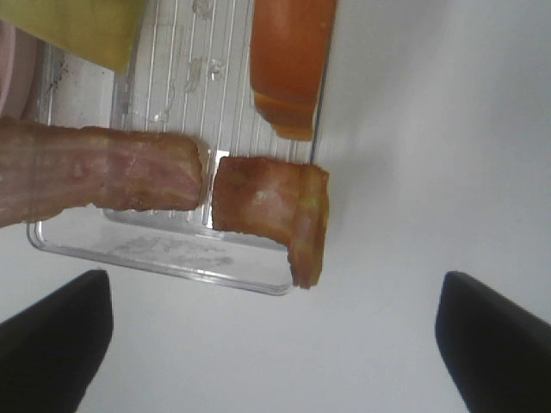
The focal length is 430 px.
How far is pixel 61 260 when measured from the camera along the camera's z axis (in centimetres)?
26.5

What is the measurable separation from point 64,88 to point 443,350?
0.789 feet

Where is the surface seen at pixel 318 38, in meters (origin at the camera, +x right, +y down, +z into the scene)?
(0.010, -0.036, 0.101)

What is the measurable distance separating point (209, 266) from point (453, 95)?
0.515ft

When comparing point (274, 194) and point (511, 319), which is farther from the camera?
point (274, 194)

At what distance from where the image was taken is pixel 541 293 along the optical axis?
0.726 feet

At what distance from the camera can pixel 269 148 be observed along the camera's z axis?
237 millimetres

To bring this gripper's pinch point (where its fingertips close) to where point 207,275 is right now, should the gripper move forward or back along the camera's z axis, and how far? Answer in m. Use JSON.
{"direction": "forward", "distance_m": 0.113}

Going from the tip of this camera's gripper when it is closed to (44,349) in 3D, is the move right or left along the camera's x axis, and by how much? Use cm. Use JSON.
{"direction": "left", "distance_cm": 4.7}

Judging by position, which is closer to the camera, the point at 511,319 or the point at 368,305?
the point at 511,319

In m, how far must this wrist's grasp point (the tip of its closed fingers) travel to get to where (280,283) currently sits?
0.126

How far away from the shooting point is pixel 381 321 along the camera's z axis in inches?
9.29

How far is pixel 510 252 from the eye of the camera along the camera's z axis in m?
0.222

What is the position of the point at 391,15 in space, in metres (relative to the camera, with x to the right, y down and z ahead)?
(0.059, -0.089, 0.222)

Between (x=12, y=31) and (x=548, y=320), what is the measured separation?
311mm

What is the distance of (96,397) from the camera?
0.268 m

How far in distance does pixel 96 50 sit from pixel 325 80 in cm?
11.9

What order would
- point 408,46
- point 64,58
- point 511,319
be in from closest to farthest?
point 511,319 → point 408,46 → point 64,58

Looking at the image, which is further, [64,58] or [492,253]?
[64,58]

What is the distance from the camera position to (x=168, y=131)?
0.804 feet

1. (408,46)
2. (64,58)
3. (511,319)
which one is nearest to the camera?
(511,319)

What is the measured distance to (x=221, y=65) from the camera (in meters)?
0.237

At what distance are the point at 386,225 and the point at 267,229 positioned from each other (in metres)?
0.064

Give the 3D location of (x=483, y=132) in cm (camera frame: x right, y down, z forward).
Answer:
(10.5, -3.0, 22.0)

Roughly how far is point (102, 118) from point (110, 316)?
6.26 inches

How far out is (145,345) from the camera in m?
0.260

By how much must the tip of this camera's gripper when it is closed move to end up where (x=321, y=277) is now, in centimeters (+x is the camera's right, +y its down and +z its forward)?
(2.5, 1.7, 11.9)
